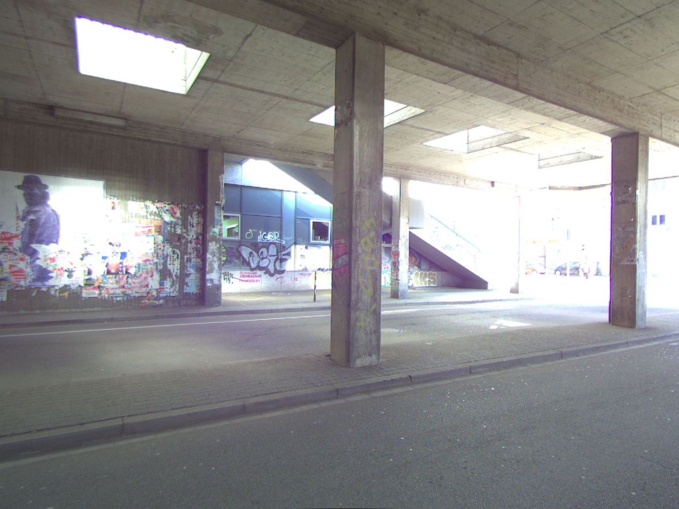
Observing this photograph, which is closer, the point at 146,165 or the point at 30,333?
the point at 30,333

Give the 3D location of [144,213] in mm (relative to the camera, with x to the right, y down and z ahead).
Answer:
(-5365, -1098, 11698)

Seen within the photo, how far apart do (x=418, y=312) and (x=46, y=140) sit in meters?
10.4

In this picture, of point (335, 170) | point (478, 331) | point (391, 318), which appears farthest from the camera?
point (391, 318)

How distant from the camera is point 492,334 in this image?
730 cm

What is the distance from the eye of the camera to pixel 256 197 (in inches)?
663

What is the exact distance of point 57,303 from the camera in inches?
421

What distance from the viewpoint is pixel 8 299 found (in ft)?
33.6

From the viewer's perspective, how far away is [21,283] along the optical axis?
1036cm

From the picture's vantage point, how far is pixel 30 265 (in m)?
10.4

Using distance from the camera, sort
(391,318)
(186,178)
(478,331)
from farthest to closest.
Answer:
(186,178)
(391,318)
(478,331)

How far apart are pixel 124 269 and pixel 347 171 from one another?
870 centimetres

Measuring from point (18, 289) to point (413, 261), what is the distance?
51.7 feet

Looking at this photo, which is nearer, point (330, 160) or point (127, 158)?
point (330, 160)

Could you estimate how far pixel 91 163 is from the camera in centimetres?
1107

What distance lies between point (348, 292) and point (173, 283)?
8.39 meters

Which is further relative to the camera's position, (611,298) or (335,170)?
(611,298)

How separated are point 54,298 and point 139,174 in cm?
370

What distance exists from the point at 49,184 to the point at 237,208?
6.68 m

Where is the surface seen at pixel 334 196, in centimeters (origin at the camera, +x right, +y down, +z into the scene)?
(-6, -73, 542)

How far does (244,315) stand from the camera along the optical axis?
35.5 feet

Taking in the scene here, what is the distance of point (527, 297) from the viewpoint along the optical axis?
658 inches

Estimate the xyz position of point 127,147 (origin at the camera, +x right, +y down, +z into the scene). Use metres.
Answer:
(-5.72, -2.77, 11.47)
